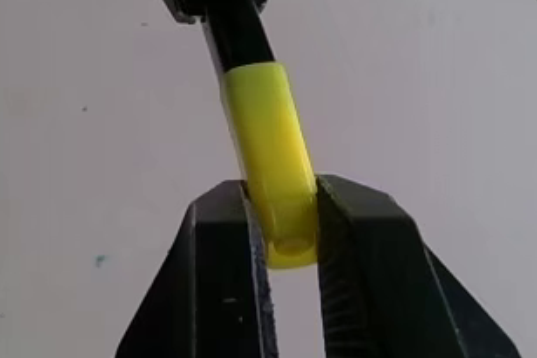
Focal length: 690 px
Can I get the width of the cap seen at (262, 126)? 1.0 cm
What's the z-distance of the cap seen at (262, 126) from the camera? 10.3 cm
